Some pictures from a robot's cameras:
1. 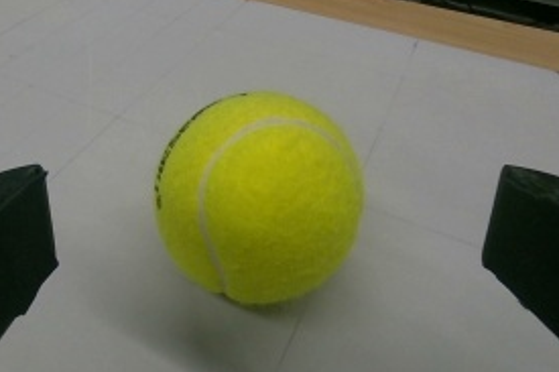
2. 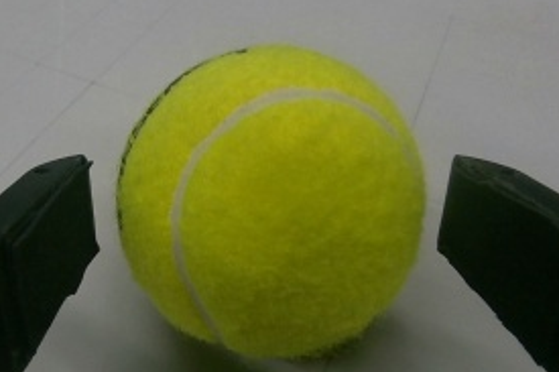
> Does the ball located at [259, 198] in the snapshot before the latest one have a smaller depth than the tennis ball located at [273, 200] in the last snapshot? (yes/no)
No
